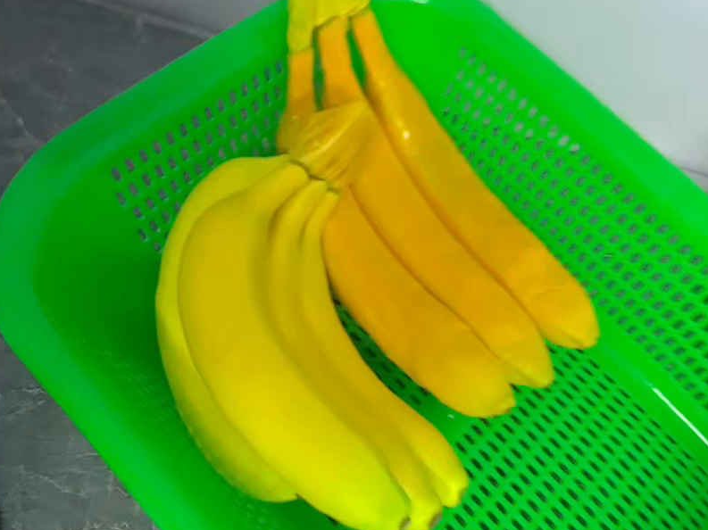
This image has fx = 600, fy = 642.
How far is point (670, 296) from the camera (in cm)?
31.2
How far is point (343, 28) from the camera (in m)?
0.288
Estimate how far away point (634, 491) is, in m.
0.329
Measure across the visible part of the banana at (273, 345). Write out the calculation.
Actual size ≈ 13.4 cm
Edges: (227, 197), (325, 513)
Apparent size = sqrt((325 - 227)^2 + (513 - 197)^2) = 331 px
